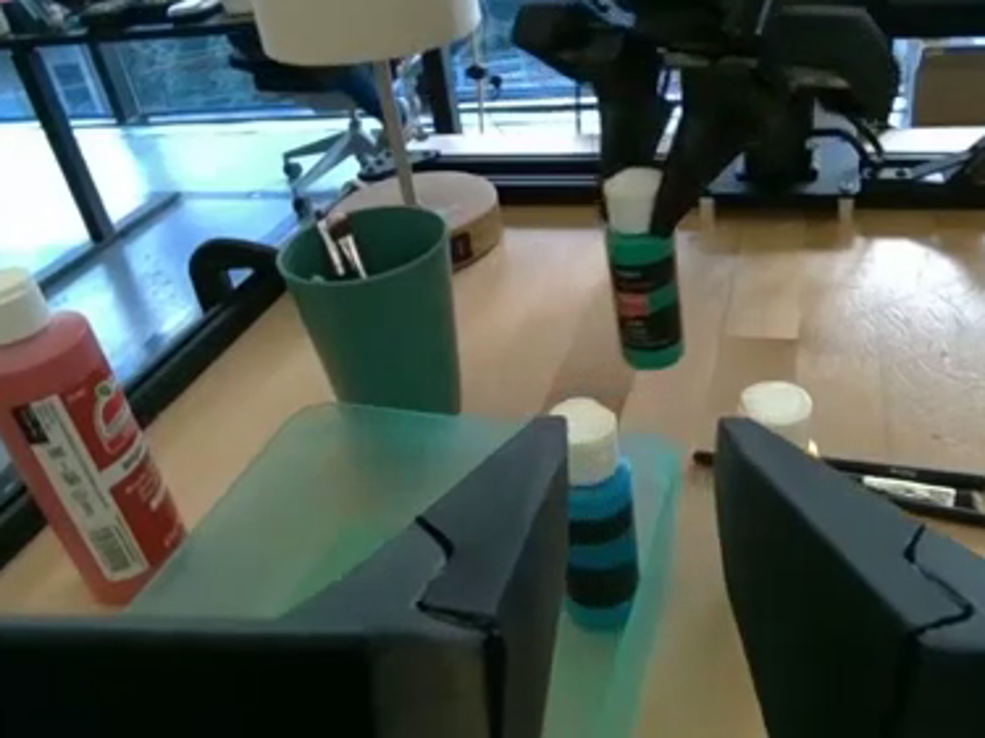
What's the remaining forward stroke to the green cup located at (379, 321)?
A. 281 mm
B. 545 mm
A
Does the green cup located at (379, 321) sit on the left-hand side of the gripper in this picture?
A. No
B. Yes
B
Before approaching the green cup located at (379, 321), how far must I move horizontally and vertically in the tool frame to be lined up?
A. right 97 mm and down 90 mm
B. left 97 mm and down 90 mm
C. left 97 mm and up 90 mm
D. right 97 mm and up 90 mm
B
